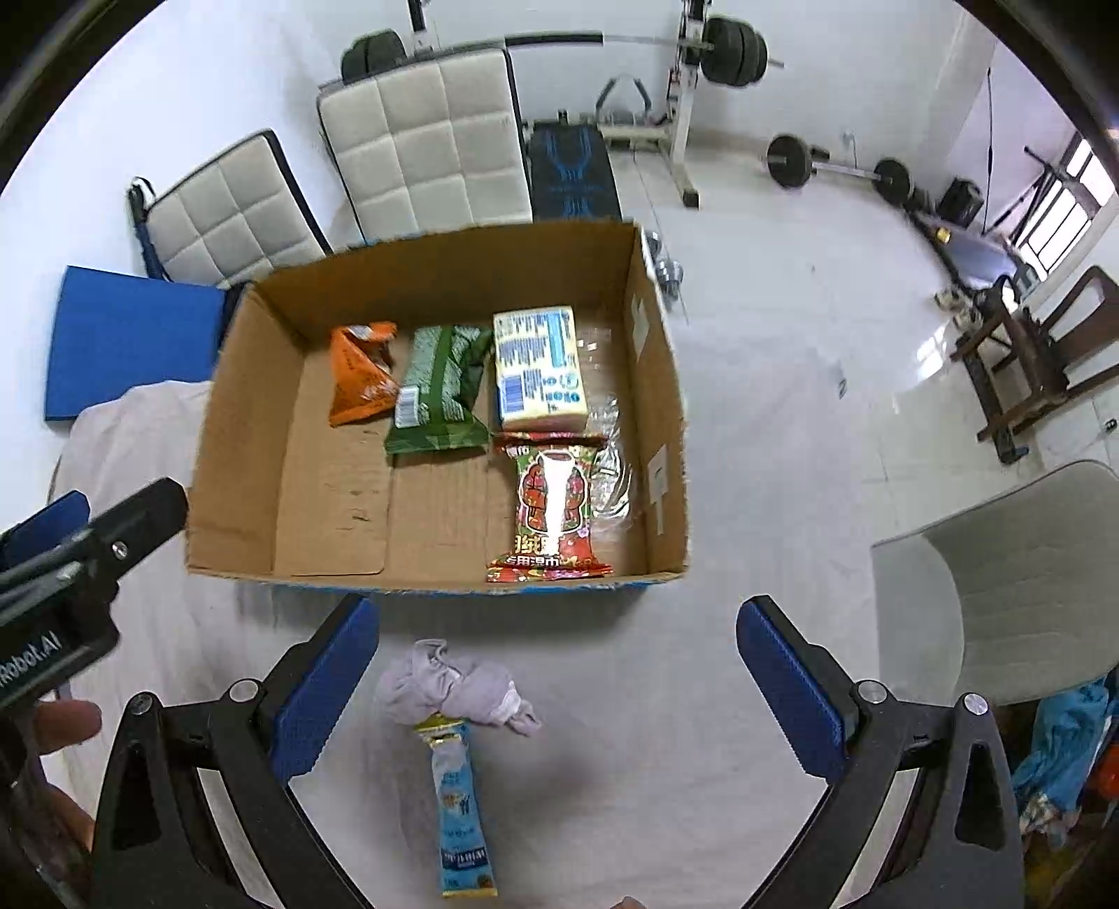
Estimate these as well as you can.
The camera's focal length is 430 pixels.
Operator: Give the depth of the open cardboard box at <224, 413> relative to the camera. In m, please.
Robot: 0.256m.
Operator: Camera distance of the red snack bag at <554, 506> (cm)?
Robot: 28.0cm.
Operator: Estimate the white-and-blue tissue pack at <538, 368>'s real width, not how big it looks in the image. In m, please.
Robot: 0.058m.
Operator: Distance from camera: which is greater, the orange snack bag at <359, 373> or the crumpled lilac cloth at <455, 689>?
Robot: The orange snack bag.
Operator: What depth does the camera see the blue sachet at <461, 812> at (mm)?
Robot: 230mm.
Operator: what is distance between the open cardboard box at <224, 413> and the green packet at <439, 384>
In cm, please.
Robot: 17.7cm.
